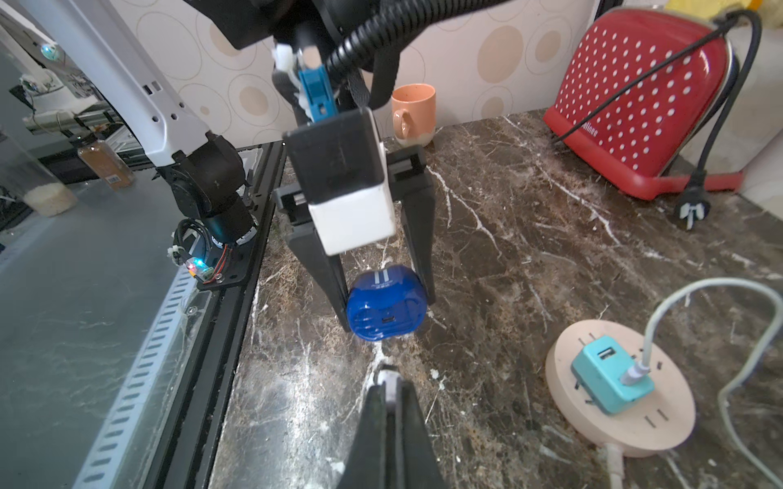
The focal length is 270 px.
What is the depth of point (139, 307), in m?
0.380
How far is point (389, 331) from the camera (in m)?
0.171
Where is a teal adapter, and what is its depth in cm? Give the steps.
Location: (602, 362)
Edges: (588, 393), (631, 357)
Span in the image = √((631 − 588)² + (393 − 357)²) = 56 px
Physical span ≈ 4.3 cm
Distance = focal length × physical span ÷ span in the image = 270 × 4.3 ÷ 56 = 20.7 cm
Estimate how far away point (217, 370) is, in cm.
31.2
